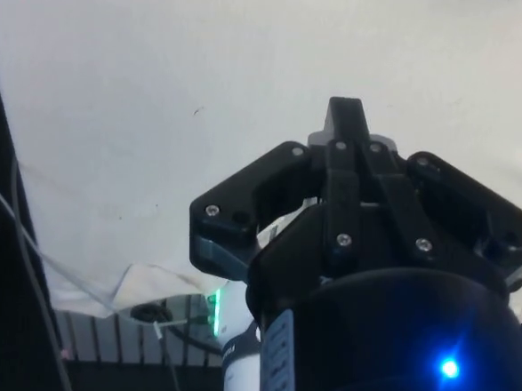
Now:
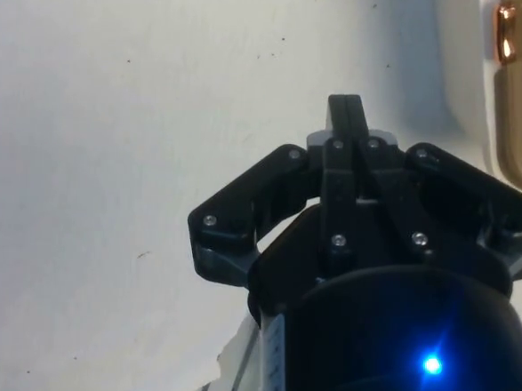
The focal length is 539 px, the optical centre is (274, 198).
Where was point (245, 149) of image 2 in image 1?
out of view
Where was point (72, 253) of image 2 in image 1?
[136, 112]
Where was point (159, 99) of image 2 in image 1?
out of view
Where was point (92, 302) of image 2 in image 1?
[162, 156]
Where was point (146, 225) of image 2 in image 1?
[196, 81]
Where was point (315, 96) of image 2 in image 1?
out of view
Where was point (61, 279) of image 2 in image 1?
[132, 136]
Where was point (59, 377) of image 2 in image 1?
[146, 222]
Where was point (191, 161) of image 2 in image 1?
[228, 13]
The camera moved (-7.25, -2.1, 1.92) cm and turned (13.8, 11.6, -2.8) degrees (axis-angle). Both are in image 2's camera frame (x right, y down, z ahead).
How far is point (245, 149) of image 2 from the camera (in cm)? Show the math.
In image 1: out of view, so can't triangulate
Depth by eye ≈ 55.4 cm
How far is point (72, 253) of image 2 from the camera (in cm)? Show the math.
In image 1: (136, 112)
Lens distortion: small
Corrected for the turn = (136, 112) rotated by (-13.8, -11.6, 2.8) degrees = (15, 232)
Shift in x = 15 - 72 = -57 px
Pixels from centre = 15 - 274 = -259 px
Depth = (focal length * move right - pixels from centre * move ahead) / shift = (539 * (-7.25) - (-259) * 1.92) / (-57) = (-3907.75 - (-497.28)) / (-57) = -3410.47 / (-57) = 59.8 cm
